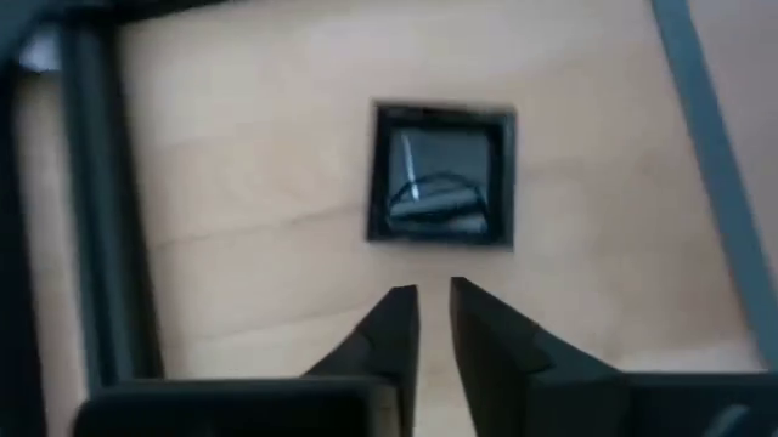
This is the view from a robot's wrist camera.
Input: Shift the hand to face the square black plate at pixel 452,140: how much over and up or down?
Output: 1.7 centimeters to the right and 2.9 centimeters up
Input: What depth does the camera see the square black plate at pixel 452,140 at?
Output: roughly 18.1 centimeters
